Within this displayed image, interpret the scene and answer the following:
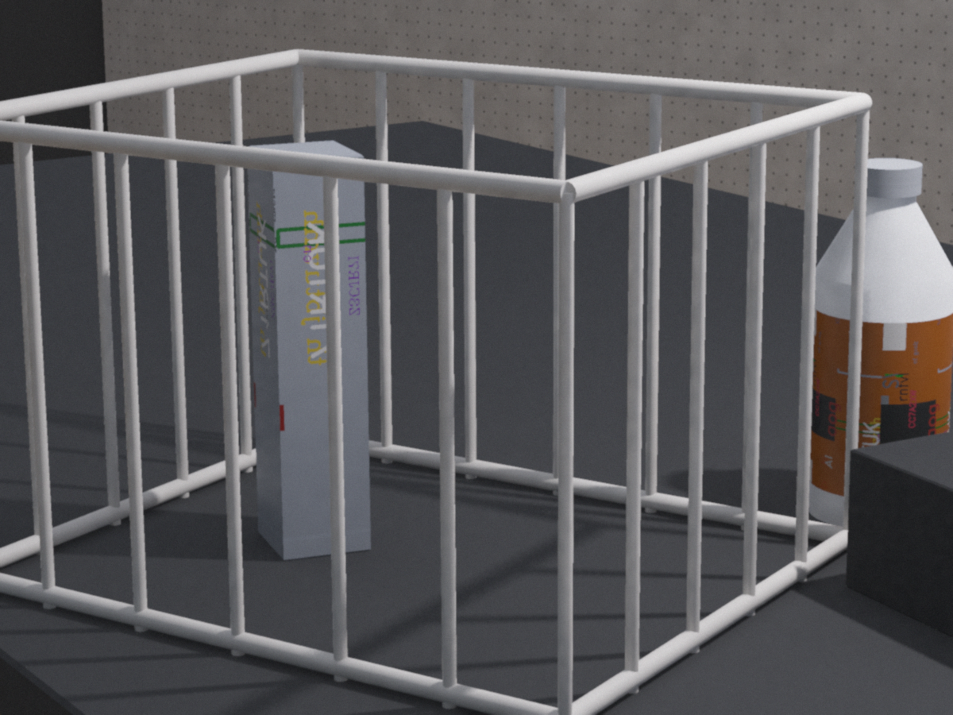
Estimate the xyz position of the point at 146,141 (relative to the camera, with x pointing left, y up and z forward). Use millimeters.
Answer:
(127, 83, 923)

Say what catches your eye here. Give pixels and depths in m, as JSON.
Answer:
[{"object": "bottle", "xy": [889, 333], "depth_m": 1.076}]

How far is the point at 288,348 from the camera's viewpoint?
1042mm

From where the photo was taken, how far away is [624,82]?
1.086 meters

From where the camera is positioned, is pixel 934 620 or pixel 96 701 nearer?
pixel 96 701

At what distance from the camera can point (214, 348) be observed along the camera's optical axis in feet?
4.732

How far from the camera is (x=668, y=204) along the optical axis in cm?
188.1

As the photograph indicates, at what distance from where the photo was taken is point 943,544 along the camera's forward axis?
96.6cm

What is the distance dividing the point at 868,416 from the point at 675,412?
0.221 meters

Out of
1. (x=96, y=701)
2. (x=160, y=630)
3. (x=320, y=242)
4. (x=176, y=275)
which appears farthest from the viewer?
(x=176, y=275)

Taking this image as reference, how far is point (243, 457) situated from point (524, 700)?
1.123 ft

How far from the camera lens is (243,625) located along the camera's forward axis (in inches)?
37.54

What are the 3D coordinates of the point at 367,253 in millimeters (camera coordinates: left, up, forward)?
(78, 74, 1707)

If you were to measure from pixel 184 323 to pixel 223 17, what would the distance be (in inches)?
133.36

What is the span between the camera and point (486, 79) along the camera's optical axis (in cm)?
112.7

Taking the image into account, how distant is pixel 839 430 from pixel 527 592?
0.573 feet

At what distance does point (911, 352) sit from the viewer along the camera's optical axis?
1.079 m

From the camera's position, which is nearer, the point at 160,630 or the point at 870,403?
the point at 160,630
